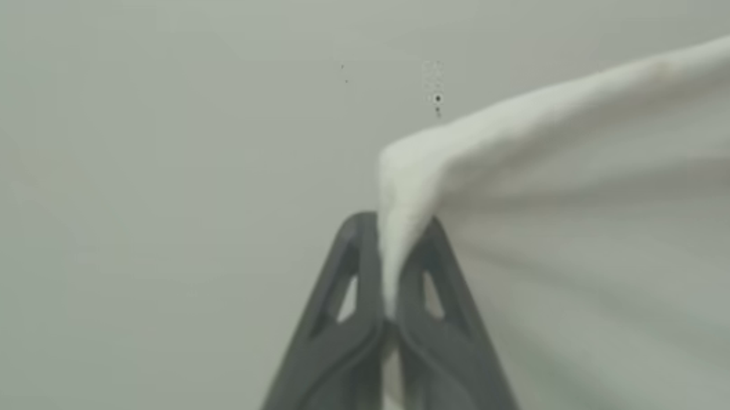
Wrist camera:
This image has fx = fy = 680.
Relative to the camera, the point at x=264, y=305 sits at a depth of 63 centimetres.
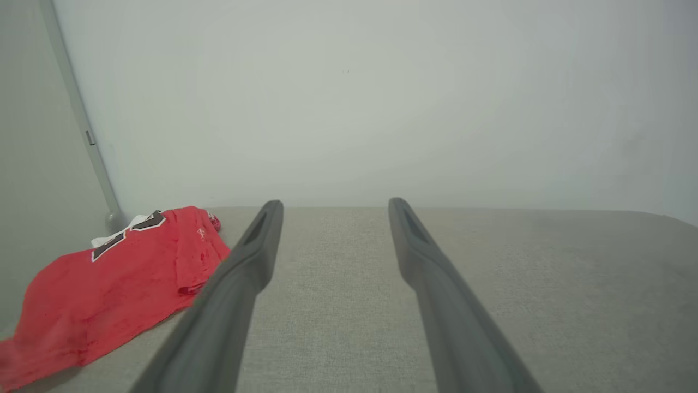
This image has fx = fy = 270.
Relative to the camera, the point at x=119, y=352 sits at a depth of 24 centimetres.
